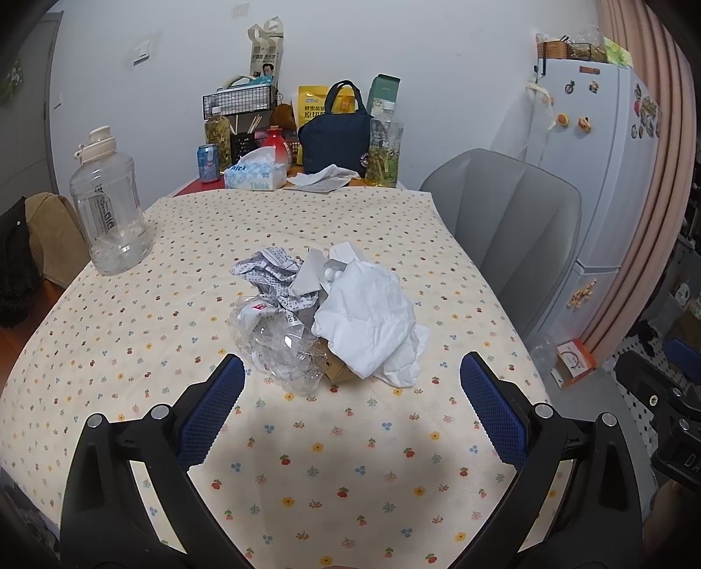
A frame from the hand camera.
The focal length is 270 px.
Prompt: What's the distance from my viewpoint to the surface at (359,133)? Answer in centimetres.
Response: ~65.4 cm

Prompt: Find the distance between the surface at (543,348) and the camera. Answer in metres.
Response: ~0.832 m

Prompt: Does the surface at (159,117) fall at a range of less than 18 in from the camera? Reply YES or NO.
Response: NO

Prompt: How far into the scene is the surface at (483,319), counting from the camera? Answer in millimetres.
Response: ~286 mm

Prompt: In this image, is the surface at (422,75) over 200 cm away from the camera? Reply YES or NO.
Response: NO

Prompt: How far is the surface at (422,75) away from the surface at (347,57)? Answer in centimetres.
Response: ~30.4 cm

